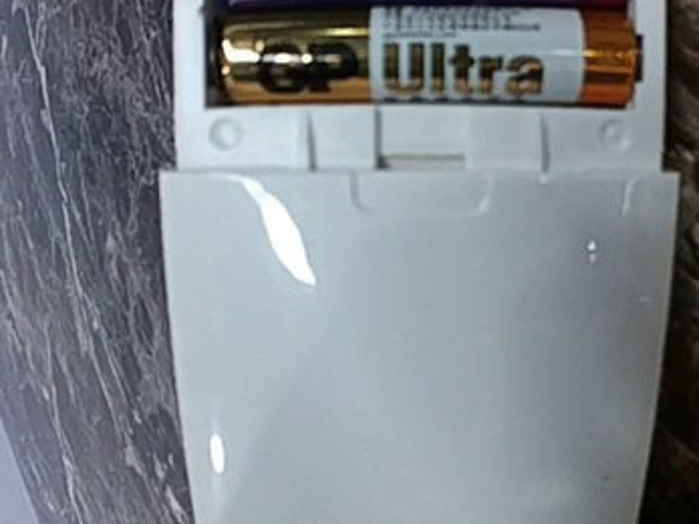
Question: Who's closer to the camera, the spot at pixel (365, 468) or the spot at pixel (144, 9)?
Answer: the spot at pixel (365, 468)

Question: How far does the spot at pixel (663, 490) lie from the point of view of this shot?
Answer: 3.4 in

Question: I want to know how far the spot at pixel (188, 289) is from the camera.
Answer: 2.9 in

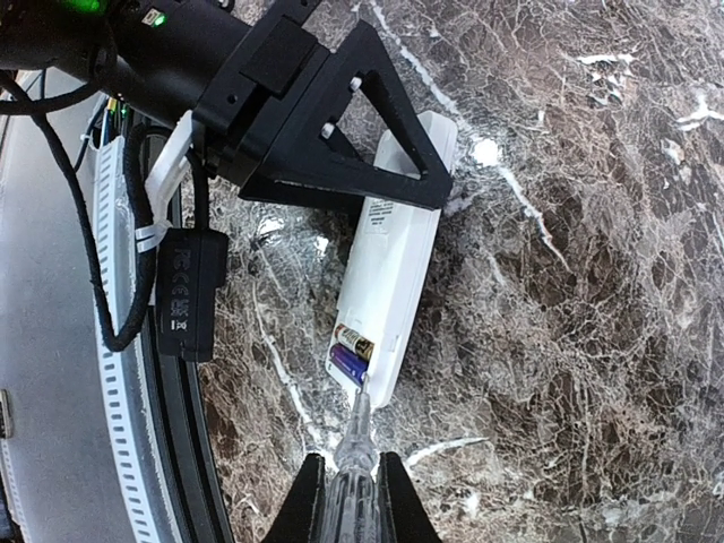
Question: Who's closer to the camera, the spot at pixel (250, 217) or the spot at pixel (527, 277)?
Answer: the spot at pixel (527, 277)

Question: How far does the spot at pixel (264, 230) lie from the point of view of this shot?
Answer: 9.7 in

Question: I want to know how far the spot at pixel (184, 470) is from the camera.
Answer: 9.7 in

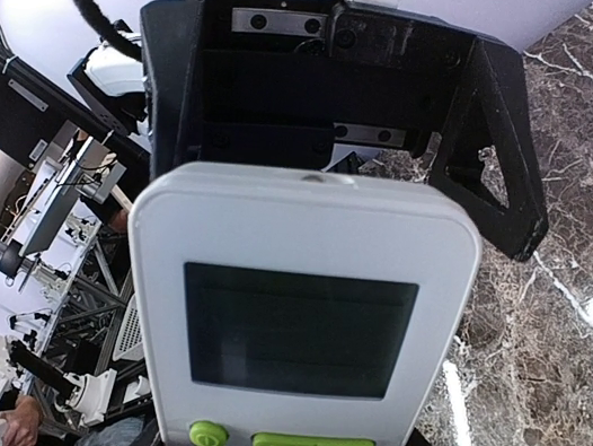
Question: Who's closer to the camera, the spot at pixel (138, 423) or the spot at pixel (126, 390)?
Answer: the spot at pixel (138, 423)

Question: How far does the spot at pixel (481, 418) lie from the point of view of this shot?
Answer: 11.1 in

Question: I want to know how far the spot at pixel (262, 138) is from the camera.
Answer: 5.9 in

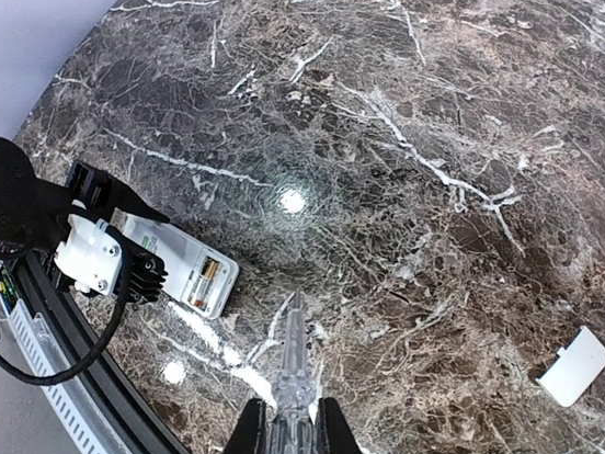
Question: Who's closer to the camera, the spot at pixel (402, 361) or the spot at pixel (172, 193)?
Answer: the spot at pixel (402, 361)

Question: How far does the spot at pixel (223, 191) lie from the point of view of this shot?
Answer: 13.9 in

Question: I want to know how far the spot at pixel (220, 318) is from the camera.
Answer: 12.6 in

